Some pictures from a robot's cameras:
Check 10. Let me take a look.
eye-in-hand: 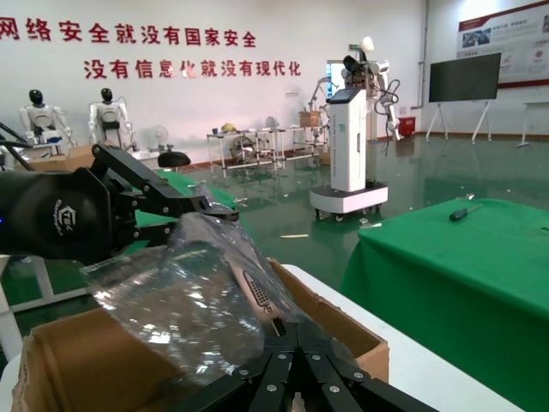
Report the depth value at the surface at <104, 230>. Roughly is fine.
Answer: The camera sees the surface at <104, 230> at a depth of 1 ft.
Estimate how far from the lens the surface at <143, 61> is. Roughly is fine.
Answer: Relative to the camera, the surface at <143, 61> sits at a depth of 18 ft.
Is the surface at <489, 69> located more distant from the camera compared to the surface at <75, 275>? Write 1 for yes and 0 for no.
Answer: 1
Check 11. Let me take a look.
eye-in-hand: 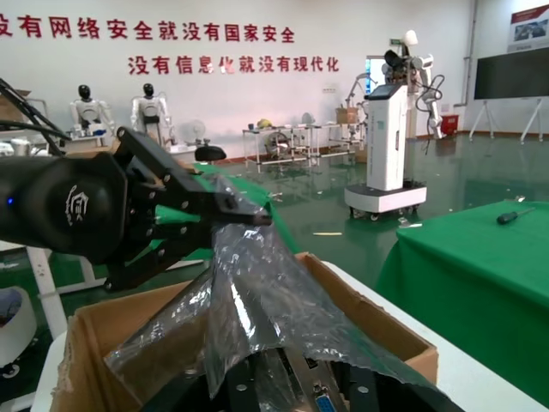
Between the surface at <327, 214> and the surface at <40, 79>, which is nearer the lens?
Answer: The surface at <40, 79> and the surface at <327, 214> differ in depth, and the closer of them is the surface at <327, 214>.
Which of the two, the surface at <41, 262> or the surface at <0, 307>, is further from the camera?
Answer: Between the surface at <41, 262> and the surface at <0, 307>, the greater distance from the camera belongs to the surface at <0, 307>.
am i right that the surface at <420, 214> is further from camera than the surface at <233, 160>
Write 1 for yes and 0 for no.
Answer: 0
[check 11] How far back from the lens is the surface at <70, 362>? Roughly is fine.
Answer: From the look of it, the surface at <70, 362> is 1 ft from the camera.
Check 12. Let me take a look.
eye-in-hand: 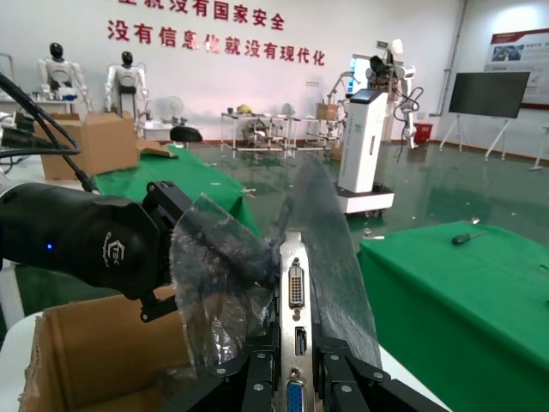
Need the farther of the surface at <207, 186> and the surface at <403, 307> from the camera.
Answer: Between the surface at <207, 186> and the surface at <403, 307>, the more distant from the lens is the surface at <207, 186>.
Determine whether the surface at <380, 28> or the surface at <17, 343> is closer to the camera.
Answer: Looking at the surface at <380, 28> and the surface at <17, 343>, the camera sits closer to the surface at <17, 343>.
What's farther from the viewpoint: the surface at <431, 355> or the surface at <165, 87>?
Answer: Between the surface at <165, 87> and the surface at <431, 355>, the one that lies farther from the camera is the surface at <165, 87>.
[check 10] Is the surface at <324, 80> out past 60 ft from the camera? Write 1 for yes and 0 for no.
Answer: 0
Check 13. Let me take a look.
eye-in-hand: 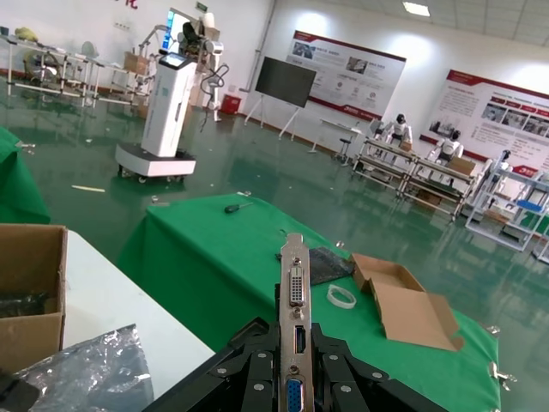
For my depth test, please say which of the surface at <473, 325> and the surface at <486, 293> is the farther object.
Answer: Looking at the surface at <473, 325> and the surface at <486, 293>, the one further back is the surface at <486, 293>.
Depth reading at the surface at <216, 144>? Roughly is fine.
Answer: Measured from the camera, the surface at <216, 144> is 18 ft away.
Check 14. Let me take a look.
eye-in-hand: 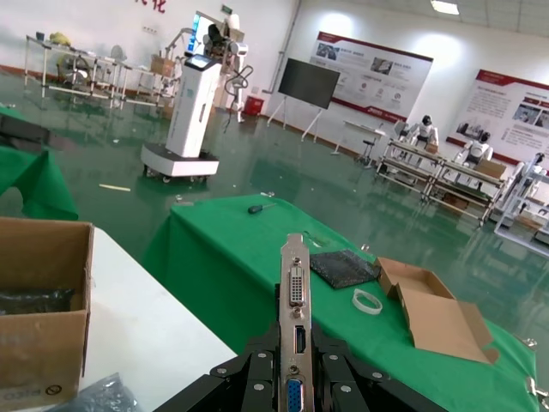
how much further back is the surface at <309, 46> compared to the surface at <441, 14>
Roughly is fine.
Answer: The additional distance from the camera to the surface at <309, 46>, beyond the surface at <441, 14>, is 4 ft.
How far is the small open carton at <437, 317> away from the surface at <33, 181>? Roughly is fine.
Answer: The straight-line distance between the small open carton at <437, 317> and the surface at <33, 181> is 5 ft.
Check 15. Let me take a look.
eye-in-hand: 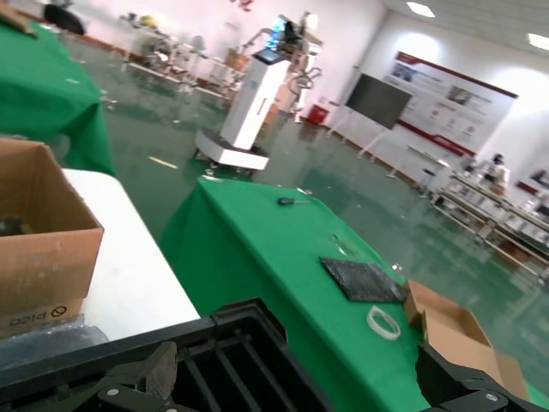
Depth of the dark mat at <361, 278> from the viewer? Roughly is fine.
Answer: The estimated depth of the dark mat at <361, 278> from the camera is 3 ft.
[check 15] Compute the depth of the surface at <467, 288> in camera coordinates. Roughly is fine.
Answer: Measured from the camera, the surface at <467, 288> is 12 ft away.
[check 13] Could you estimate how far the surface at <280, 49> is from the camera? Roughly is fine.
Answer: The surface at <280, 49> appears at a camera distance of 27 ft.
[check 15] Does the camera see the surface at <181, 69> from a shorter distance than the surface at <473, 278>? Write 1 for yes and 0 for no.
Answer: 0
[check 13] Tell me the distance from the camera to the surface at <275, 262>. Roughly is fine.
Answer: The depth at the surface at <275, 262> is 4 ft.
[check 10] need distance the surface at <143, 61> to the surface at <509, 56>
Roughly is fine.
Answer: The surface at <509, 56> lies at a distance from the surface at <143, 61> of about 23 ft.
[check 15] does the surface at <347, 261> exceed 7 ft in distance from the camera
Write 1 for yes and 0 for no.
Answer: 0
